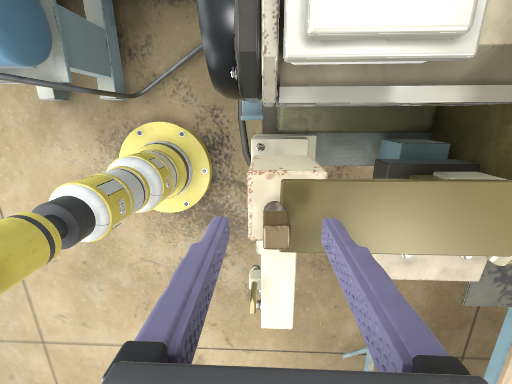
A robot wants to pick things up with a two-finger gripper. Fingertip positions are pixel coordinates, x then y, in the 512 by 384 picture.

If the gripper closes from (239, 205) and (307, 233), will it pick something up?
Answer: Yes

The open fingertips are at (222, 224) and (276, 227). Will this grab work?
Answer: No

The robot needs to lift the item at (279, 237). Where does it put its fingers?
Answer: [[248, 217], [303, 218]]

